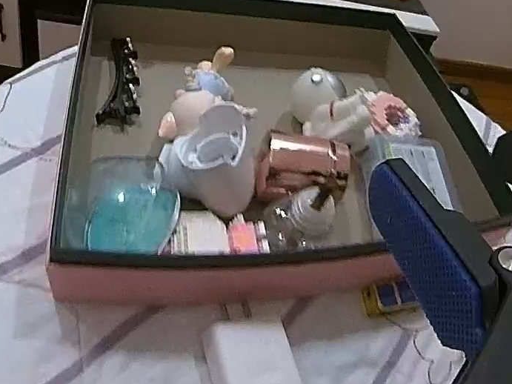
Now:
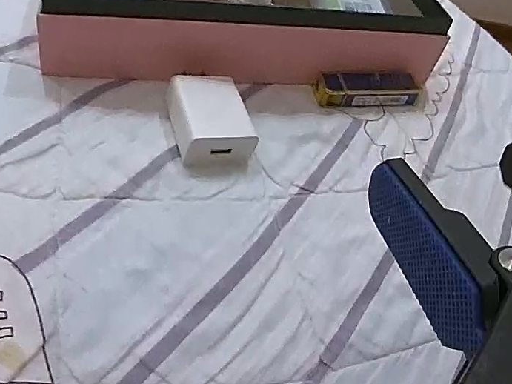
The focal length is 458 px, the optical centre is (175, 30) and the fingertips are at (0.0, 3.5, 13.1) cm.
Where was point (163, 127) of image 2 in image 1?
[199, 372]
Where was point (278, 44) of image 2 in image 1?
[328, 270]
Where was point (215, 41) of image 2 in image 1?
[258, 277]
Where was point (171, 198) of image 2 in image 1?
out of view
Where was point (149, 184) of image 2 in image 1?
out of view
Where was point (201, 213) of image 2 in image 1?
out of view
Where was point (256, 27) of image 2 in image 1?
[305, 264]
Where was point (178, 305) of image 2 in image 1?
out of view
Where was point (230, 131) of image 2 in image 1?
out of view
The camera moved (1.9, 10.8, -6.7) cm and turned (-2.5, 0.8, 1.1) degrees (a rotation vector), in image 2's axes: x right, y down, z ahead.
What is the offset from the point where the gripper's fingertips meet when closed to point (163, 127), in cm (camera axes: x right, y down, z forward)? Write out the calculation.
Match in image 1: (199, 372)
Lens distortion: too large to triangulate
Depth by eye ≈ 25.5 cm
Right of the camera = (x - centre x) · depth / focal length = (163 - 175) · 25.5 / 458 = -0.7 cm
Down from the camera = (y - centre y) · depth / focal length = (127 - 30) · 25.5 / 458 = 5.4 cm
Offset = (right, down, depth) - fingertips = (-0.7, 5.4, 25.5) - (0.0, 3.5, 13.1) = (-0.7, 1.9, 12.4) cm
Is that point where the fingertips would close? no
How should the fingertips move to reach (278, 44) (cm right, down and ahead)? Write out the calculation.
Match in image 1: (328, 270)
Lens distortion: too large to triangulate
Depth by eye ≈ 27.8 cm
Right of the camera = (x - centre x) · depth / focal length = (278 - 175) · 27.8 / 458 = 6.3 cm
Down from the camera = (y - centre y) · depth / focal length = (44 - 30) · 27.8 / 458 = 0.8 cm
Offset = (right, down, depth) - fingertips = (6.3, 0.8, 27.8) - (0.0, 3.5, 13.1) = (6.3, -2.7, 14.7) cm
Is that point where the fingertips would close? no
